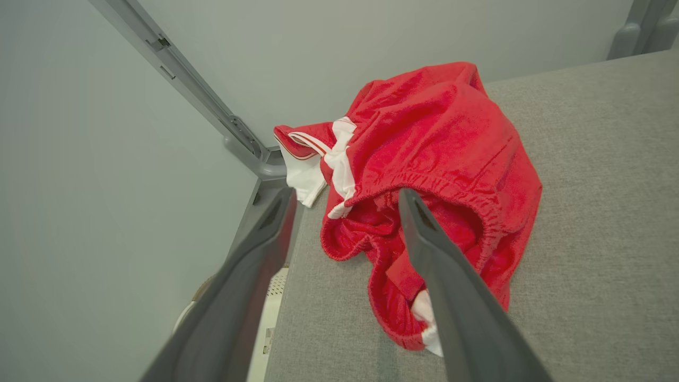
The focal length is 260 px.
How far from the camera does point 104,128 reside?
0.467 m

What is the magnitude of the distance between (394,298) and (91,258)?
0.533m

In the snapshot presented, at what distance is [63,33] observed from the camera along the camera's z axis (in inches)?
16.39

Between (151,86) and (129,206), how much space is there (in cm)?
26.6

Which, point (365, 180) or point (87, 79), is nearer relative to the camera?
point (365, 180)

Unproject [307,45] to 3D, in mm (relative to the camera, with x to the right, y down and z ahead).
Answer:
(-73, -318, 597)

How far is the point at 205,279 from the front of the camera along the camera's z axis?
627mm

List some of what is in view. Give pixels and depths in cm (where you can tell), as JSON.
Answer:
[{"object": "garment", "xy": [441, 138], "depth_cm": 19.8}, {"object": "white perforated basket", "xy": [268, 318]}]

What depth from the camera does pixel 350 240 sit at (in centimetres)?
23.7

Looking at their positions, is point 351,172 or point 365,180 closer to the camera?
point 365,180

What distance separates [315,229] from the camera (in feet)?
0.998

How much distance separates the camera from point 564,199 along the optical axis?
0.203m

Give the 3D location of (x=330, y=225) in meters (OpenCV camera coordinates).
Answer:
(-0.008, 0.039, 0.238)

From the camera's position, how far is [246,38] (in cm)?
60.9

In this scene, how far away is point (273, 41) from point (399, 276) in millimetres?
614

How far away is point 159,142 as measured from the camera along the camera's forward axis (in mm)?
562

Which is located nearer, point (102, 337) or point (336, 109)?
point (102, 337)

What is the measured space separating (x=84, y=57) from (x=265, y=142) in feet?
1.667
